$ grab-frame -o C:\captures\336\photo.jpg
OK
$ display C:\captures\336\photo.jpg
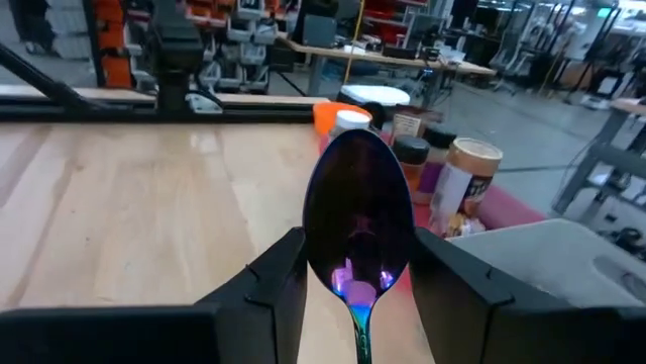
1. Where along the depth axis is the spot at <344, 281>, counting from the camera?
9.7 cm
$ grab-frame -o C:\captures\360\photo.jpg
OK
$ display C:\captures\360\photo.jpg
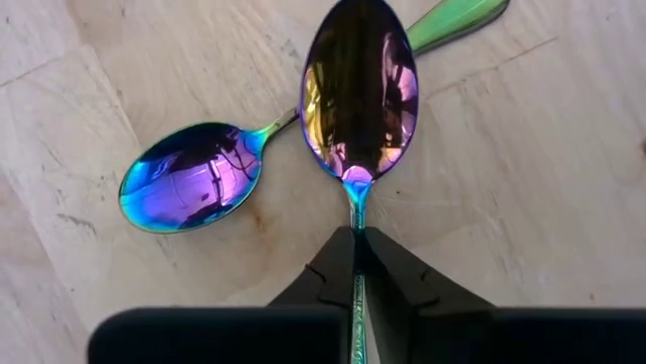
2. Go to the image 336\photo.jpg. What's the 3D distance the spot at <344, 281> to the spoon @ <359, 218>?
1.9 cm
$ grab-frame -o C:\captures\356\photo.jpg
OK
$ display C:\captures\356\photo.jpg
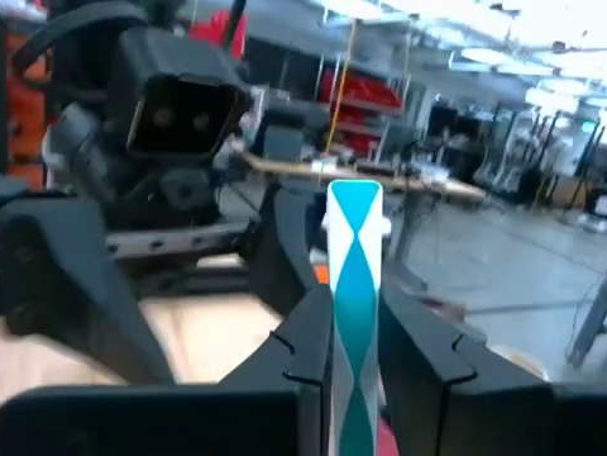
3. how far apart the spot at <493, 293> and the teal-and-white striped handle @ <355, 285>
347.6 cm
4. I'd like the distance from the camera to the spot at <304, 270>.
19.1 cm
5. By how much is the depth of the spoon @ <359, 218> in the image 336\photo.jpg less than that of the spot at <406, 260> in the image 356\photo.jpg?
331.7 cm
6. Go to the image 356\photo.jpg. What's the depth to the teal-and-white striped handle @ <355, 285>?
10.2 cm
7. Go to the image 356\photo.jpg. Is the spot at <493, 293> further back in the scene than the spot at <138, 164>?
yes
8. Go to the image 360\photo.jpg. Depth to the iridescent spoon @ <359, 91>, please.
9.2 cm
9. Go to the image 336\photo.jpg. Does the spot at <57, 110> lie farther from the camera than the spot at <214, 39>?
no
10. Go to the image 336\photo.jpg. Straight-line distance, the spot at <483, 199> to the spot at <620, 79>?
642.2 cm
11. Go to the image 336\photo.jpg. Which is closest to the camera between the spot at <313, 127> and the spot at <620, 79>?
the spot at <313, 127>
